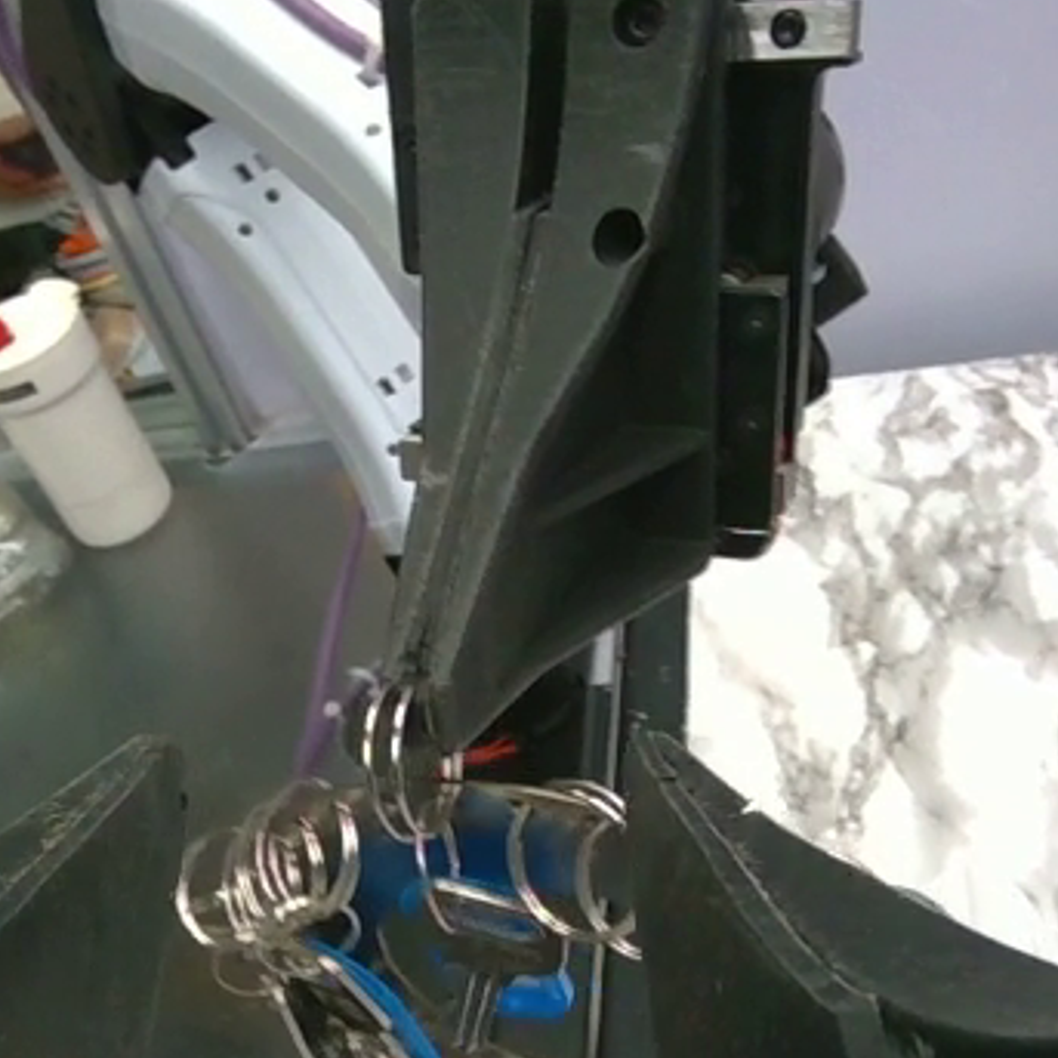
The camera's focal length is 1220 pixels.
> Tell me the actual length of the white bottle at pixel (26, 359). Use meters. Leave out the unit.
0.172
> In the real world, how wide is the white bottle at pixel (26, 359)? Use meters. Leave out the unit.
0.075
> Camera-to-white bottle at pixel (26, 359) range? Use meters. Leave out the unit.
0.731
